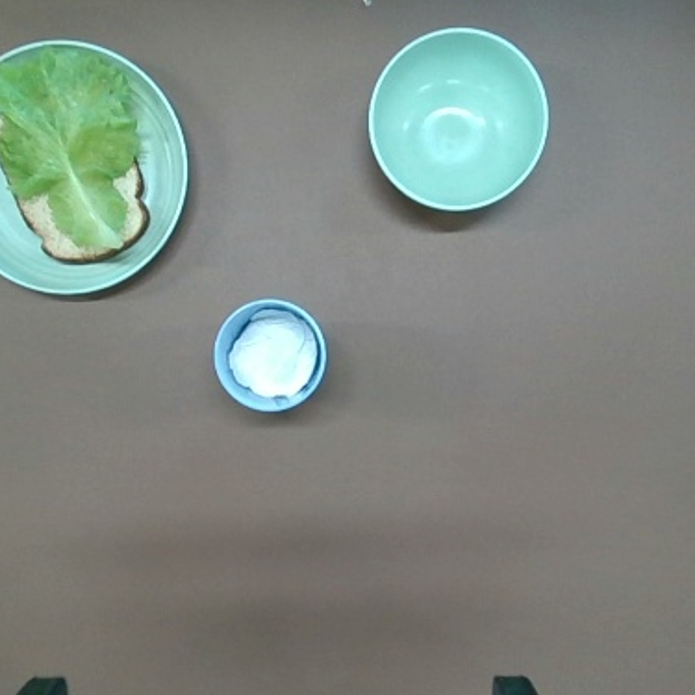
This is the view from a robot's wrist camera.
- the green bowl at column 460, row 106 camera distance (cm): 57.6
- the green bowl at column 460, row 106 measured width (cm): 13.5
